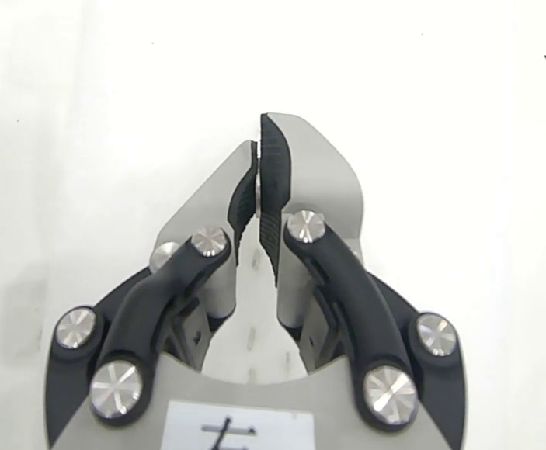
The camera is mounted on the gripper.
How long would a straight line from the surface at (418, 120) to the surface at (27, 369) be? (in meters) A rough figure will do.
approximately 0.23 meters
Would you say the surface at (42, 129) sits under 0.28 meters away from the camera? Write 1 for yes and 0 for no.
1
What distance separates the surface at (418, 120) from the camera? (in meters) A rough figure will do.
approximately 0.22 meters
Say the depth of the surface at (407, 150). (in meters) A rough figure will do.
approximately 0.21 meters
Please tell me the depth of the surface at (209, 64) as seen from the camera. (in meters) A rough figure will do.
approximately 0.19 meters
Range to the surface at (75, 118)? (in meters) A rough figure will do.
approximately 0.17 meters
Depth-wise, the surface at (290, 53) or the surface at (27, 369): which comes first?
the surface at (27, 369)
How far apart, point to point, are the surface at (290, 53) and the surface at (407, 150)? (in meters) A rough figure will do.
approximately 0.09 meters
